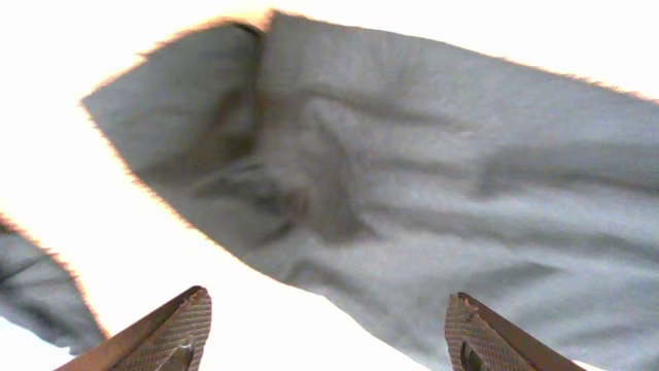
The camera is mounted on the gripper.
Turned upside down by a half turn, would the image show the black fabric at [42, 304] in its left half?
Answer:
no
If one arm comes in from the left edge of the photo and another from the right, which arm is farther from the black fabric at [42, 304], right or left?
Answer:
right
